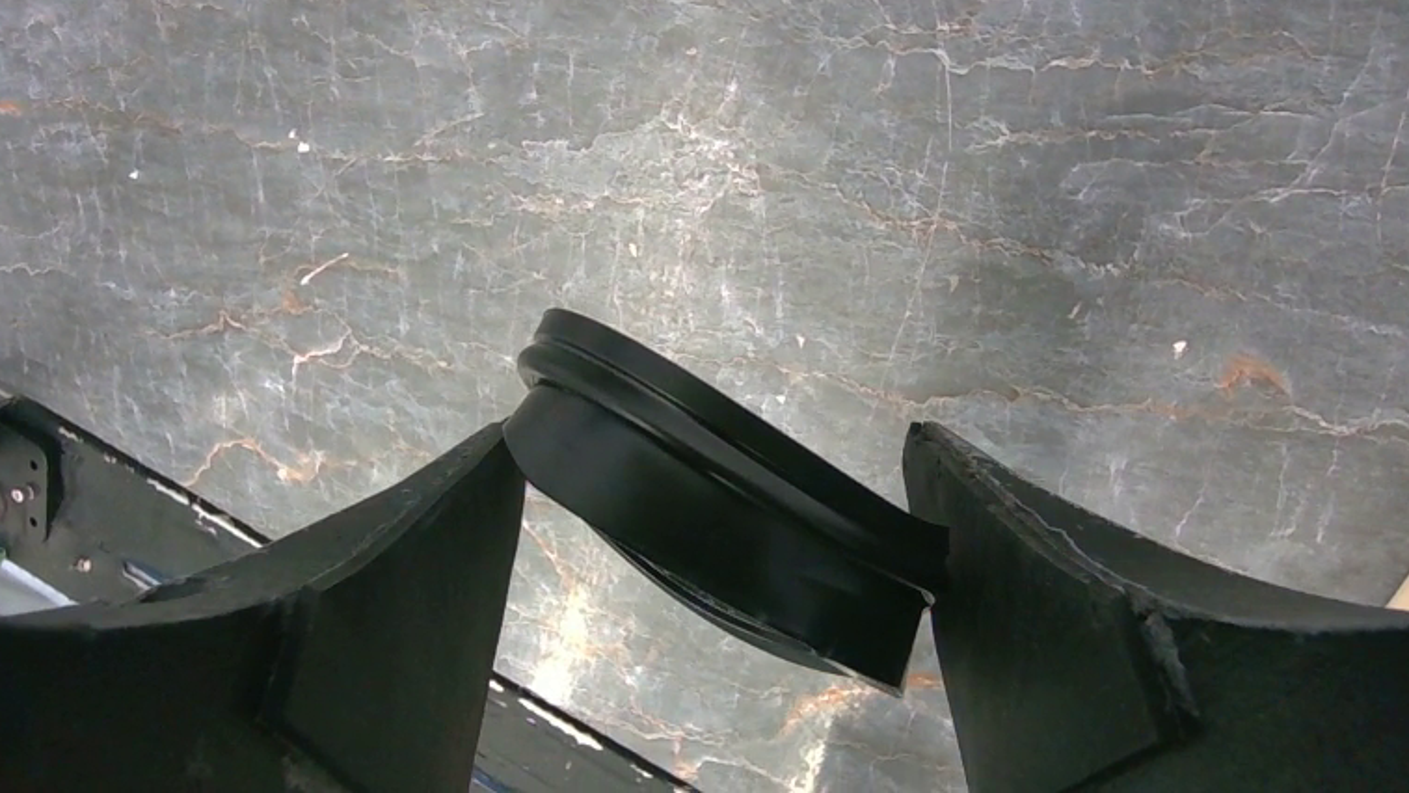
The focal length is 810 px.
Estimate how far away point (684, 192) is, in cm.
29.6
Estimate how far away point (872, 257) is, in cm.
27.9
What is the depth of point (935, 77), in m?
0.258
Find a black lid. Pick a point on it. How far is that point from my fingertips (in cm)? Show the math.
Where the fingertips would meet: pixel (715, 439), depth ≈ 15.0 cm
Black lid: pixel (739, 514), depth ≈ 11.8 cm
Ahead = object depth − fingertip depth = 11.8 − 15.0 = -3.2 cm
Right of the fingertips ≈ 0.4 cm
Down from the fingertips ≈ 0.7 cm
Distance = √(ahead² + right² + down²) = √((-3.2)² + 0.4² + 0.7²) = 3.3 cm
